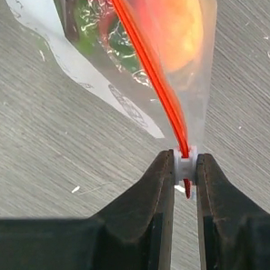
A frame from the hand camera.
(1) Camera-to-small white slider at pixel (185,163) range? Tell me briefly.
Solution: Depth: 134 mm.
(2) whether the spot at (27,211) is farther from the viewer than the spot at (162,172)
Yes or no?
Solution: Yes.
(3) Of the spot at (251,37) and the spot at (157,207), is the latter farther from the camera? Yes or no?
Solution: No.
